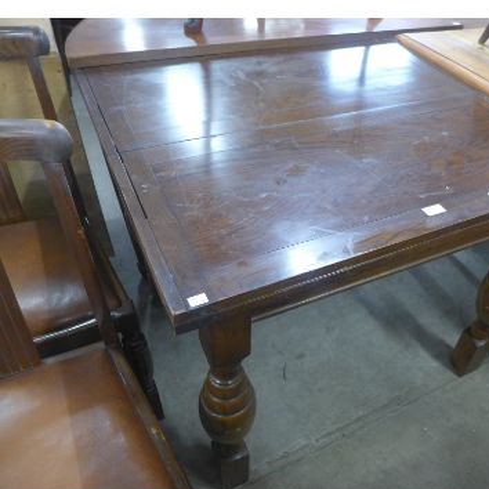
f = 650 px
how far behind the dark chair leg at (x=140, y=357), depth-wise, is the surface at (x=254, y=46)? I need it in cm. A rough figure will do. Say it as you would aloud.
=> Thirty-six centimetres
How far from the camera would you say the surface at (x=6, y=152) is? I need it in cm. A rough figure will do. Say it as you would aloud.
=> One hundred forty-eight centimetres
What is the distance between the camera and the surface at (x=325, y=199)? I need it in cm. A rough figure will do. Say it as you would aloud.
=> One hundred seventy-five centimetres
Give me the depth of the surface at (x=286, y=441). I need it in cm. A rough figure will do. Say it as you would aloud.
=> Two hundred forty-three centimetres
